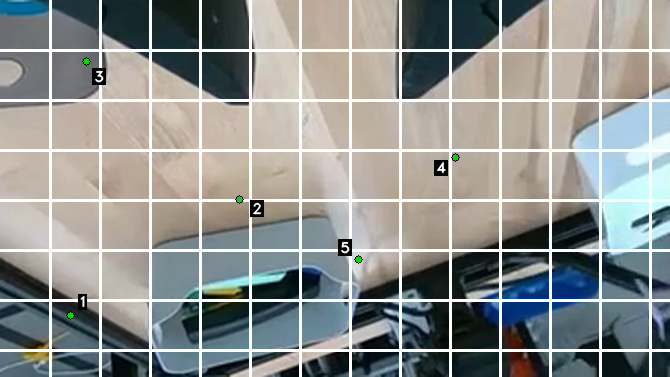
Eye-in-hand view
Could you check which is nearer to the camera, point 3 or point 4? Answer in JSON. {"estimate": "point 3"}
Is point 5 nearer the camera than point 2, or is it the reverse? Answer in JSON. {"estimate": "point 2"}
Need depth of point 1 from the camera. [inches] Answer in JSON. {"estimate_in": 23.8}
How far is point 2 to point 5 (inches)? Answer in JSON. {"estimate_in": 8.4}
